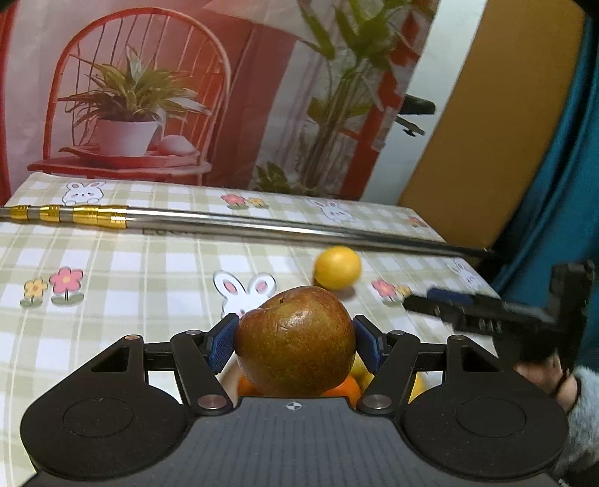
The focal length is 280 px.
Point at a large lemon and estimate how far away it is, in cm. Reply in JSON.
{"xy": [337, 268], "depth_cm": 33.2}
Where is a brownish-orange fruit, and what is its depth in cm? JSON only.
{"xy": [296, 344], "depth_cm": 11.2}
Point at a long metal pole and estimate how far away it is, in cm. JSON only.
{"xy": [113, 217], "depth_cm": 29.6}
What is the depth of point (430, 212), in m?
0.726
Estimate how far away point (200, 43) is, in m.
0.430
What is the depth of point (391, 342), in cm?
10.4
